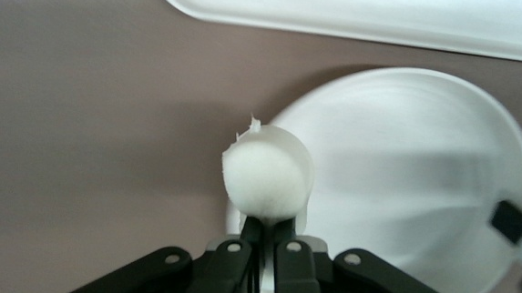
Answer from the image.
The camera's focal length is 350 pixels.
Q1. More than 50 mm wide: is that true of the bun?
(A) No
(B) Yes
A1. (A) No

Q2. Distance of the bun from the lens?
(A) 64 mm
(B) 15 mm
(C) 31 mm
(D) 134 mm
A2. (D) 134 mm

